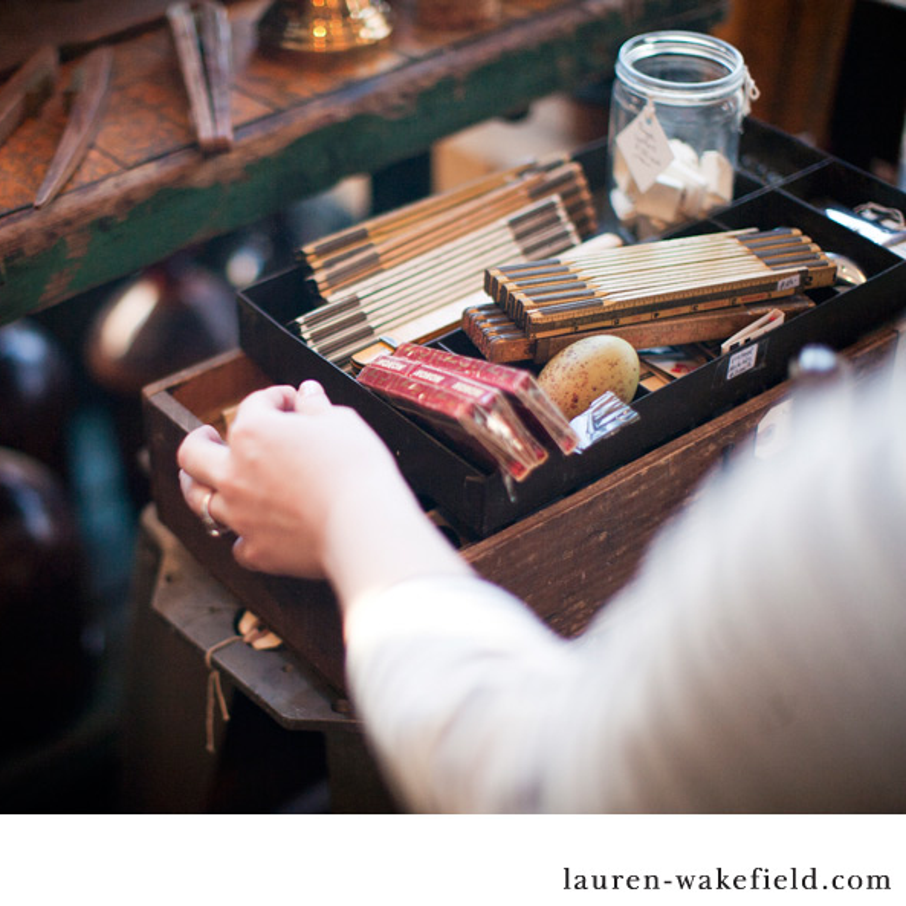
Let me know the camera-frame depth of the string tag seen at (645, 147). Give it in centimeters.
131.0 cm
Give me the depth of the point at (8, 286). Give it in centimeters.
130.2 cm
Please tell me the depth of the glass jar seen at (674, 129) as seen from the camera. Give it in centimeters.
131.8 cm
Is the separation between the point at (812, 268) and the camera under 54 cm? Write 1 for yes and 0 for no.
0
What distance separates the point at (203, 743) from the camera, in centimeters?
137.7 cm
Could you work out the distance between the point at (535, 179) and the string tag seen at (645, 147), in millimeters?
90 mm
